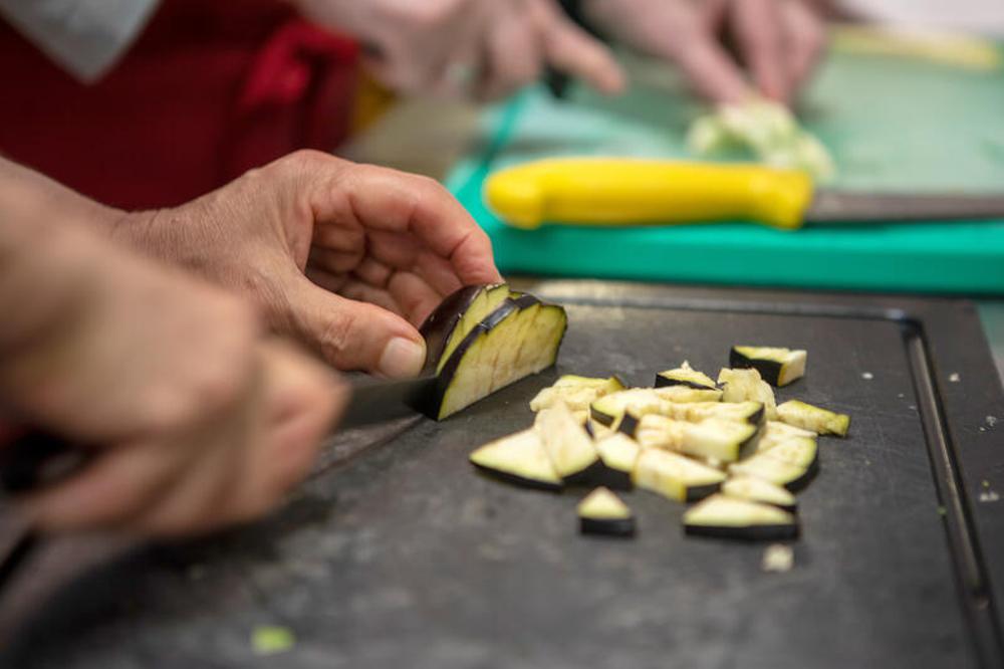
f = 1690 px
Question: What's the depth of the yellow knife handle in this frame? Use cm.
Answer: 77.2 centimeters

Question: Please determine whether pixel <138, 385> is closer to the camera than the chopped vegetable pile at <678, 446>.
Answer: yep

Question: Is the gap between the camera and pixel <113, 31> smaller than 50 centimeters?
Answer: nope

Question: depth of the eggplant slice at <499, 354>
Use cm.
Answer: 61.8 centimeters

